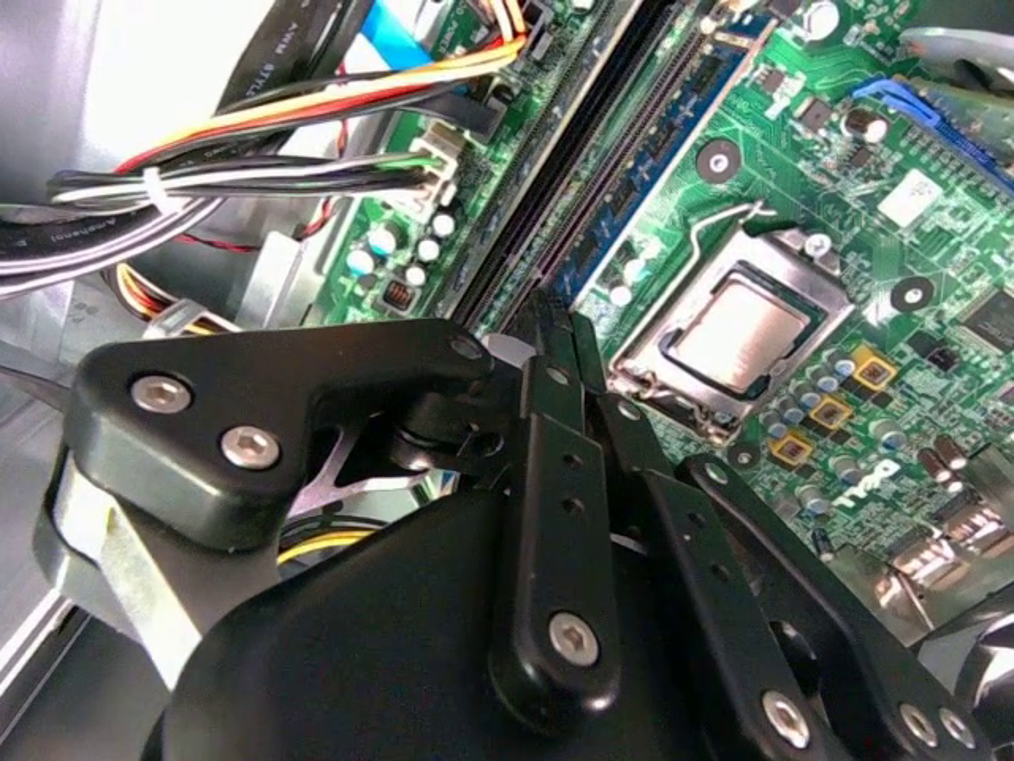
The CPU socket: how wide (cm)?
6.5 cm
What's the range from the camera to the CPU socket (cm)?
19.2 cm
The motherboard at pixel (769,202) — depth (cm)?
17.5 cm
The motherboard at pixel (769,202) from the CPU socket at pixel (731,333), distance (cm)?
4.0 cm
